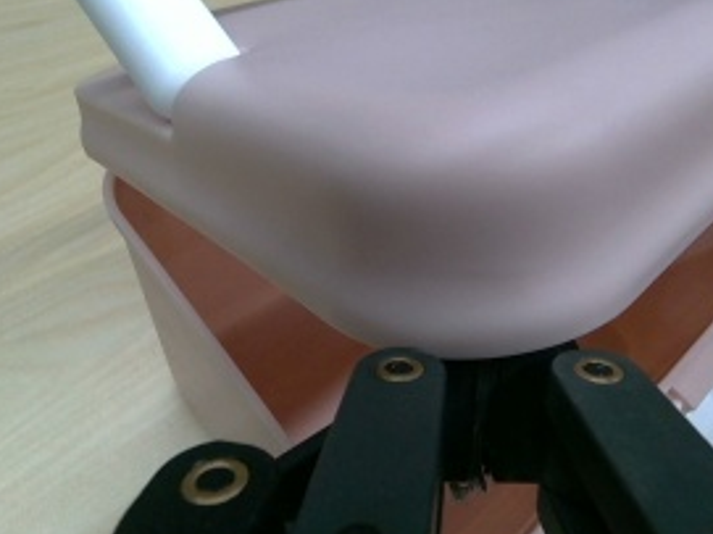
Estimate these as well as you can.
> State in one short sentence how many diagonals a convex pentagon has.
A convex pentagon has five diagonals.
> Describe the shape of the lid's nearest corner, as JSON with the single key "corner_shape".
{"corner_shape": "rounded"}
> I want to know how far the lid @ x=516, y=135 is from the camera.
That's 0.072 m.
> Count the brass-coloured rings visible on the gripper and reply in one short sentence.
Three brass-coloured rings are visible on the gripper.
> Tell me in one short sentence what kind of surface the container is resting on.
It is resting on a pale surface with a wood grain.
